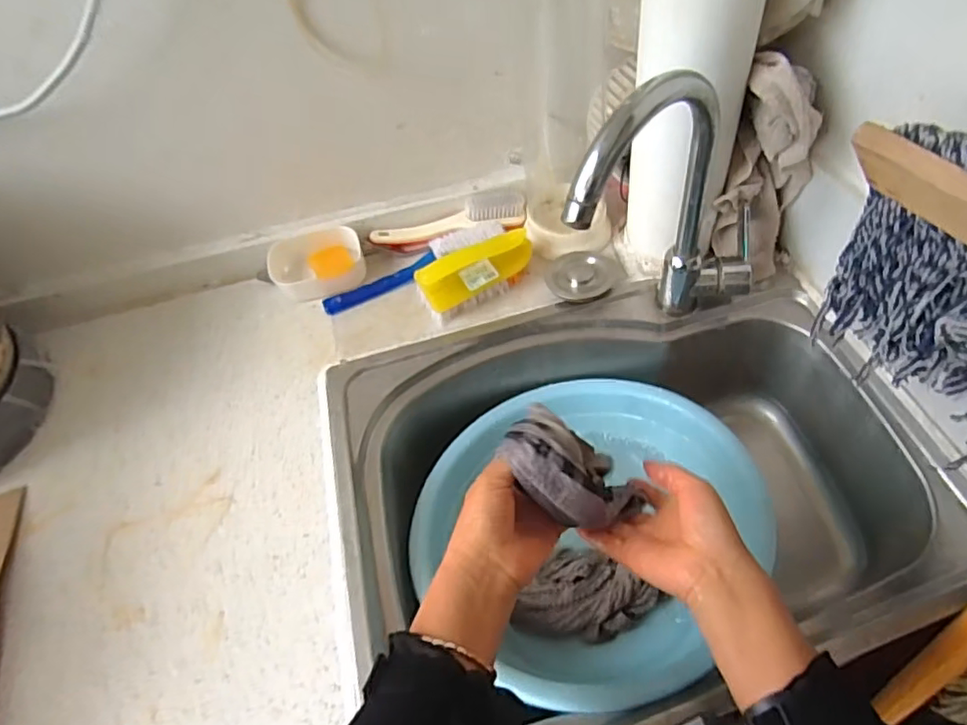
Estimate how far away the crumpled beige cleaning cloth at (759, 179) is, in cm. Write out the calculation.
Opposite edges: (811, 74), (754, 279)
True size parallel to the image plane ≈ 23.0 cm
Size in pixels = sqrt((811 - 754)^2 + (279 - 74)^2) = 213 px
Focal length ≈ 600 px
Depth = focal length * true size / size in pixels = 600 * 23.0 / 213 = 64.8 cm
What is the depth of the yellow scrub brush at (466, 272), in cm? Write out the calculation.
Opposite edges: (422, 297), (532, 245)
True size parallel to the image plane ≈ 14.4 cm
Size in pixels = sqrt((532 - 422)^2 + (297 - 245)^2) = 122 px
Depth = focal length * true size / size in pixels = 600 * 14.4 / 122 = 70.8 cm
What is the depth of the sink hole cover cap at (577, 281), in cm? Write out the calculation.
Opposite edges: (545, 277), (618, 277)
True size parallel to the image plane ≈ 8.8 cm
Size in pixels = 618 - 545 = 73 px
Depth = focal length * true size / size in pixels = 600 * 8.8 / 73 = 72.3 cm
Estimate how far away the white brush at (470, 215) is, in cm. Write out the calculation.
Opposite edges: (370, 233), (525, 203)
True size parallel to the image plane ≈ 20.7 cm
Size in pixels = sqrt((525 - 370)^2 + (233 - 203)^2) = 158 px
Depth = focal length * true size / size in pixels = 600 * 20.7 / 158 = 78.6 cm
